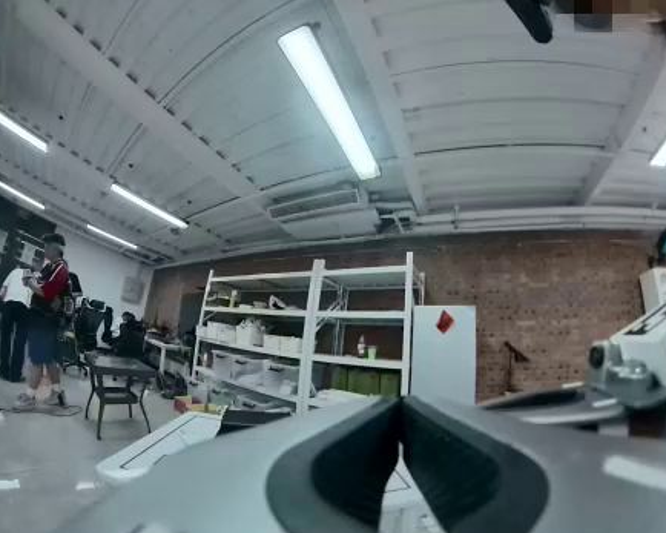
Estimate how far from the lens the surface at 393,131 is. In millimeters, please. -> 1655 mm
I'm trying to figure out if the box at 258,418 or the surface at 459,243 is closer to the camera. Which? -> the box at 258,418
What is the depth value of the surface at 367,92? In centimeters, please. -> 157.4 cm
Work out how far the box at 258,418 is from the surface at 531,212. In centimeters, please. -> 277.8 cm
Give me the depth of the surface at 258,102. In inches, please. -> 70.9 in
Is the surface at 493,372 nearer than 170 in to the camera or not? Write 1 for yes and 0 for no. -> 1
